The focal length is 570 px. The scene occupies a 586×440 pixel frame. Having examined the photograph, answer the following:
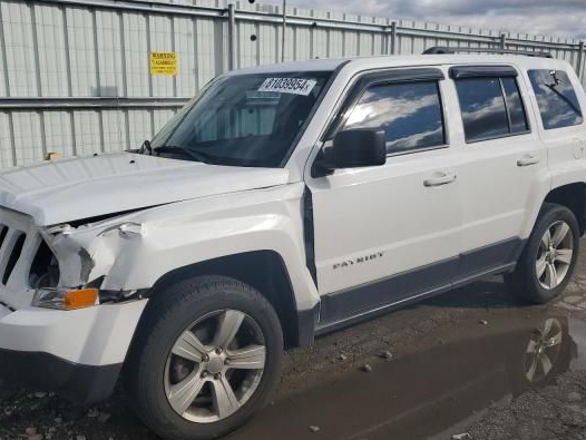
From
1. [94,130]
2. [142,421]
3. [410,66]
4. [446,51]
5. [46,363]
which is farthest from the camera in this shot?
[94,130]

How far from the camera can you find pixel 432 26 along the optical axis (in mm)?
11290

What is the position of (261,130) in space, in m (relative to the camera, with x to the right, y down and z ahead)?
(-0.19, -0.54, 3.44)

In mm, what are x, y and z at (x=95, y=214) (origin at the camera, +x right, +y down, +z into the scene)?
(-884, -25, 2513)

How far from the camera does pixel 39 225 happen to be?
8.02 feet

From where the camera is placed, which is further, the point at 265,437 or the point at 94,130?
the point at 94,130

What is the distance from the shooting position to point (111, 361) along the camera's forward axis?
2.48 meters

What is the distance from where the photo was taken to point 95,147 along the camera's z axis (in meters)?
7.74

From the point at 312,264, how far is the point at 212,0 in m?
6.39

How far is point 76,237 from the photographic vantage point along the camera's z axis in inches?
94.6

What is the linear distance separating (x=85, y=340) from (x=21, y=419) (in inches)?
40.9

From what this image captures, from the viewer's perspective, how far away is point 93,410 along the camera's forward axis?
10.4ft

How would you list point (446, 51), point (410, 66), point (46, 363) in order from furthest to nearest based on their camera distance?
point (446, 51) > point (410, 66) > point (46, 363)

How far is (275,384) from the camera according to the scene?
3.14m

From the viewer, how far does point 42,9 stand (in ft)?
23.0

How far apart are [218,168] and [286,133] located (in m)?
0.45

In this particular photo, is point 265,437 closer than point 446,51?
Yes

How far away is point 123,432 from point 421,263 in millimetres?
2064

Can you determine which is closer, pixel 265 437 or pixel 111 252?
pixel 111 252

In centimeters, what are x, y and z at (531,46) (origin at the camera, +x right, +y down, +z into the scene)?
(560, -408, 1351)

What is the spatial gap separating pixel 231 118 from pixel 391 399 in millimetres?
2014

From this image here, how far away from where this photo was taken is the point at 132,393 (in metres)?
2.64

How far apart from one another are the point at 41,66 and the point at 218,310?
226 inches
